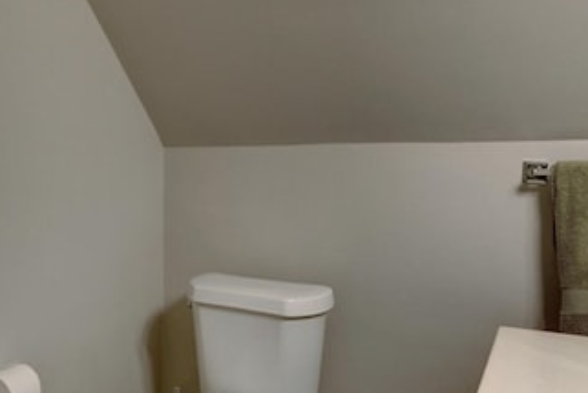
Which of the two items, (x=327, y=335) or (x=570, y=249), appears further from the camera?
(x=327, y=335)

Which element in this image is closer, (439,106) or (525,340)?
(525,340)

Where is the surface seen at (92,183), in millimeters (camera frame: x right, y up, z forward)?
(-681, 42, 1734)

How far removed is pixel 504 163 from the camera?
170 centimetres

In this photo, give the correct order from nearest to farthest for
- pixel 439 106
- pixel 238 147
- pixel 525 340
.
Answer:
pixel 525 340 < pixel 439 106 < pixel 238 147

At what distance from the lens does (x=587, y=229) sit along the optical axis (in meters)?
1.56

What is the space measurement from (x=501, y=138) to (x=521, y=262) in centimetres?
36

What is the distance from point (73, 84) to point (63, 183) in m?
0.32

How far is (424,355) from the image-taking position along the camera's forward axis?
1.81 metres

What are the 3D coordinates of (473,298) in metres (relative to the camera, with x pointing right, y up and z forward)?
(0.52, -0.30, 1.74)

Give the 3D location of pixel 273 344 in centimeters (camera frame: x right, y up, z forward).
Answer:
(-8, -46, 172)

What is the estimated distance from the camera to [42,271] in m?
1.55

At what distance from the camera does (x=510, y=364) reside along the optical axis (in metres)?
1.19

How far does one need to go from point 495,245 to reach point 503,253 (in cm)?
3

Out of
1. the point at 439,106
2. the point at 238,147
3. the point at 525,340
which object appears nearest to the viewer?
the point at 525,340

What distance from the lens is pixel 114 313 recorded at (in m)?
1.87

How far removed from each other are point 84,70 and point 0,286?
2.40 feet

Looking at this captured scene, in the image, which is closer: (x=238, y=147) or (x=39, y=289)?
(x=39, y=289)

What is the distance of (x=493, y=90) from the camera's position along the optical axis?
1.61 m

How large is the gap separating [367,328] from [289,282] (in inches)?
11.6

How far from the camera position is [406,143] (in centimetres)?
180

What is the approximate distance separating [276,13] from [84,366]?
4.20 feet

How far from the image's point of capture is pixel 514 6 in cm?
143
